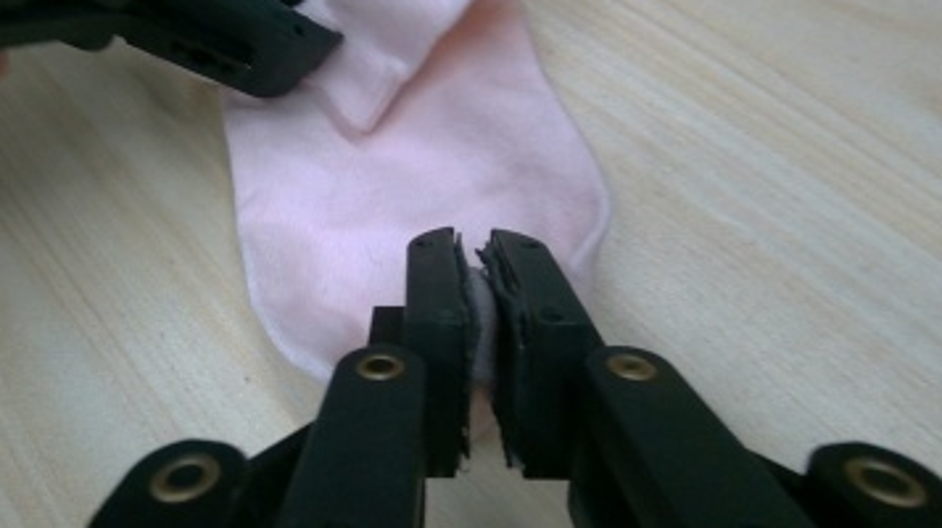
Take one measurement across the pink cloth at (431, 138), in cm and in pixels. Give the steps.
True size ≈ 7.6 cm
Opposite edges: (236, 183), (560, 110)
Size in the image = √((560 - 236)² + (183 - 110)²) = 332 px
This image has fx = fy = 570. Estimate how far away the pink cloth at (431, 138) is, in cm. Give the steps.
Distance = focal length · true size / size in the image = 570 · 7.6 / 332 = 13.0 cm
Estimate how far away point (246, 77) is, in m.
0.127
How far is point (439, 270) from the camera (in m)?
0.084
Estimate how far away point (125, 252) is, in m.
0.135
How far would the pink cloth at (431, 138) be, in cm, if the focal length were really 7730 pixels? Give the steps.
Distance = focal length · true size / size in the image = 7730 · 7.6 / 332 = 177.0 cm
